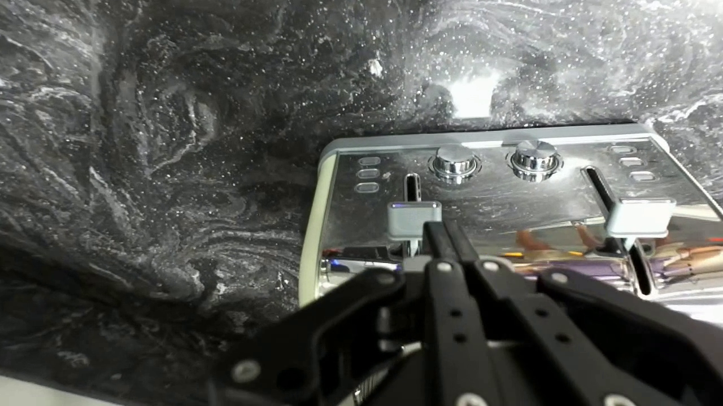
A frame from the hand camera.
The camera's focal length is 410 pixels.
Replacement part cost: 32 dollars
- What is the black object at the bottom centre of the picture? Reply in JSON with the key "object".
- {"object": "gripper"}
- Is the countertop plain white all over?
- No, the countertop is dark with pale swirls and speckles.
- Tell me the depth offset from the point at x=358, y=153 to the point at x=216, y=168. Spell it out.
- Five centimetres.
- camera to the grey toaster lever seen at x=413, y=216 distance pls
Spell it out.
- Twenty-two centimetres.
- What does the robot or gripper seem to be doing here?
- It seems to be reaching for a lever on the front of an appliance, perhaps to push it down.
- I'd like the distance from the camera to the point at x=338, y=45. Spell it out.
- Thirty-one centimetres.
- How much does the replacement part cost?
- The replacement part costs 32 dollars.
